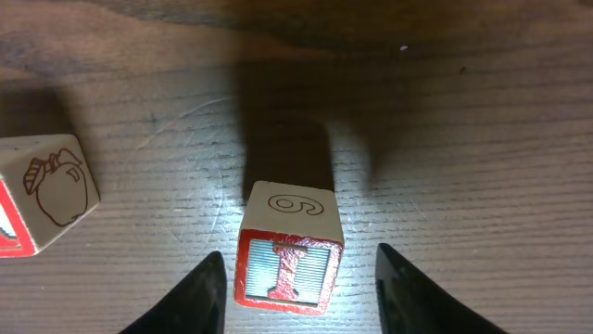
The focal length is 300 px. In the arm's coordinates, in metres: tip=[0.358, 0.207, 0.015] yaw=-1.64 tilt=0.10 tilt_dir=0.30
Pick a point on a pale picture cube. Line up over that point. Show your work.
Pale picture cube: pixel (48, 190)
Where the gripper would land: (293, 276)
Error right in the picture ~ -0.076 m
Error up in the picture ~ 0.026 m
Picture right, in the arm's axes = (cos(yaw), sin(yaw)) = (cos(-1.64), sin(-1.64)) = (-0.069, -0.998)
Picture up, in the arm's axes = (-sin(yaw), cos(yaw)) = (0.998, -0.069)
Move = error right * picture right + error up * picture up = -0.076 * (-0.069, -0.998) + 0.026 * (0.998, -0.069) = (0.031, 0.074) m
New position = tip + move = (0.358, 0.207) + (0.031, 0.074) = (0.389, 0.281) m
Length of the move = sqrt(0.031**2 + 0.074**2) = 0.080 m
Lined up to begin with (within 0.02 m)? 0.080 >= 0.02, so no
